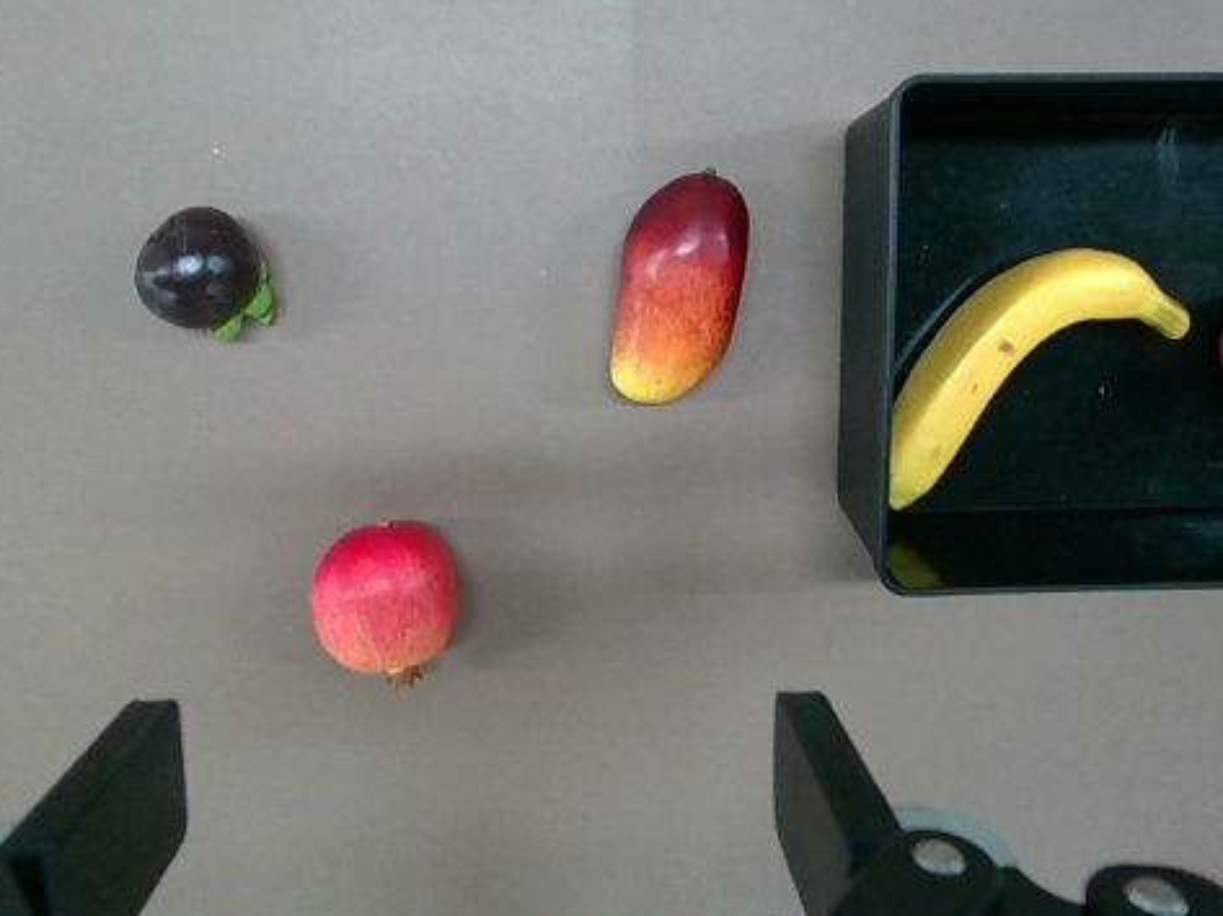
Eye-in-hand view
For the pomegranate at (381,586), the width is 7cm.
